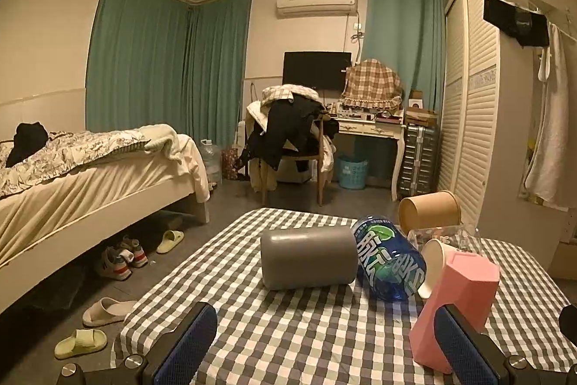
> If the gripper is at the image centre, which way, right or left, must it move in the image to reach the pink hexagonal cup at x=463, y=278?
right
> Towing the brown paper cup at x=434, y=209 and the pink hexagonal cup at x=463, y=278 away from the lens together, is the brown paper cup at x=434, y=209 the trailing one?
no
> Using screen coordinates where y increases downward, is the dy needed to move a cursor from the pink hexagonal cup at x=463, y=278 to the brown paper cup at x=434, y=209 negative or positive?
negative
